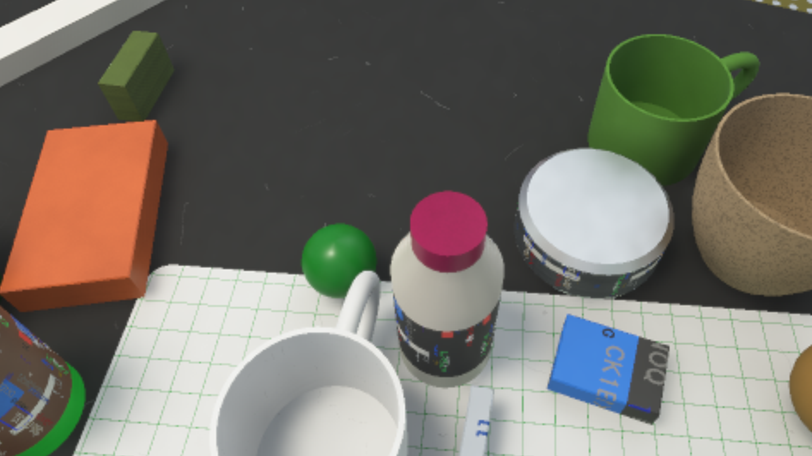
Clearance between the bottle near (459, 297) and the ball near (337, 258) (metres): 0.024 metres
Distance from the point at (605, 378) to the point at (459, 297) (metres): 0.104 metres
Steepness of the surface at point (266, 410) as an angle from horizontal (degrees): 87 deg
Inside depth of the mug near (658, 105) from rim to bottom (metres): 0.058 metres
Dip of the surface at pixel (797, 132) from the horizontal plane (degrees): 86 deg
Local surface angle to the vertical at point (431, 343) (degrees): 0 deg
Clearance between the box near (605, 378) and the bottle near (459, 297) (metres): 0.032 metres
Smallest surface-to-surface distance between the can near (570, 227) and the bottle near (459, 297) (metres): 0.039 metres
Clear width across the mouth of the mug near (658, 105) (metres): 0.070 metres
